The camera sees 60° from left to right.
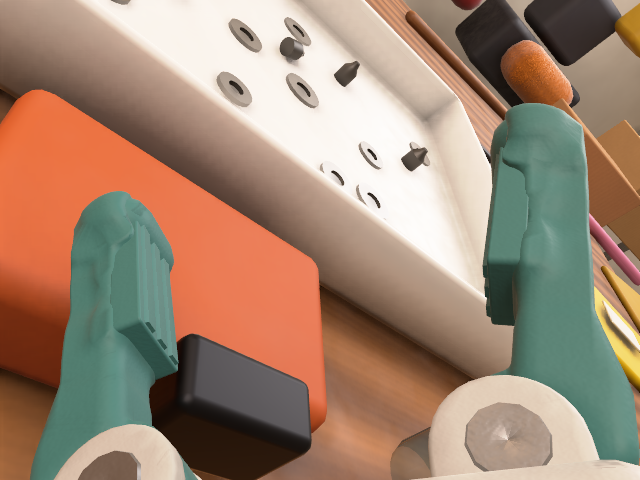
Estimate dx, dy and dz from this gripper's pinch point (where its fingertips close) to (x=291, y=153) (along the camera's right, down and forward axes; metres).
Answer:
(-0.012, -0.027, 0.121)

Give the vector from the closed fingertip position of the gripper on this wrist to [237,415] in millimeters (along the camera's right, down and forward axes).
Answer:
(-16, 46, -13)

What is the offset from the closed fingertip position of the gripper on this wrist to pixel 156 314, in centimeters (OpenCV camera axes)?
(-3.0, 2.5, -1.9)

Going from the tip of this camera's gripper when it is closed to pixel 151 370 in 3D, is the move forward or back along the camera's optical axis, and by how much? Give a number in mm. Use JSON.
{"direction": "back", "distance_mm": 21}

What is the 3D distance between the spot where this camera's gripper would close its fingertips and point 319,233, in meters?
0.151

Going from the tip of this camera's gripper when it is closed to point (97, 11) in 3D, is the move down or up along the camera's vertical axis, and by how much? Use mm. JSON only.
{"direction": "up", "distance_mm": 70}

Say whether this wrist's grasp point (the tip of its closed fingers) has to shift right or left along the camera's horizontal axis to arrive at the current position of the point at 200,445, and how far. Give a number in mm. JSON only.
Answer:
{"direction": "left", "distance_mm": 24}

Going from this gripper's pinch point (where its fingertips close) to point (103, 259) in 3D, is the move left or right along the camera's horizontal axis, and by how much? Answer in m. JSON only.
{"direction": "left", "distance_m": 0.042}

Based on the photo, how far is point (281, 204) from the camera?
26.0 cm

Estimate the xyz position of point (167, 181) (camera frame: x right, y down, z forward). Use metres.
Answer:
(-0.053, -0.020, 0.194)

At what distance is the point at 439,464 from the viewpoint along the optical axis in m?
0.063

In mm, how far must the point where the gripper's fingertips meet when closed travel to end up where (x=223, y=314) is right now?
71

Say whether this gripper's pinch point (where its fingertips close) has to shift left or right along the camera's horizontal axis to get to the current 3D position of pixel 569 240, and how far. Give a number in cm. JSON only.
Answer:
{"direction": "right", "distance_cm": 3.8}

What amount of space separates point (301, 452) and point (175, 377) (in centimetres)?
3.3

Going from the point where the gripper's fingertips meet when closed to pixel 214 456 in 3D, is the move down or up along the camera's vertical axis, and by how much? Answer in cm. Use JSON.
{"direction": "down", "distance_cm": 5.7}

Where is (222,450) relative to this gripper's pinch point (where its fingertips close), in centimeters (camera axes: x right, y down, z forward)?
(-2.0, 5.5, -0.7)

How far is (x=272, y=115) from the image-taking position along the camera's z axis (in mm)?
371

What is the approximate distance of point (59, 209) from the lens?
153mm

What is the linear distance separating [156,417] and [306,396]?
3.5cm

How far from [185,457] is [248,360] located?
2.4 cm
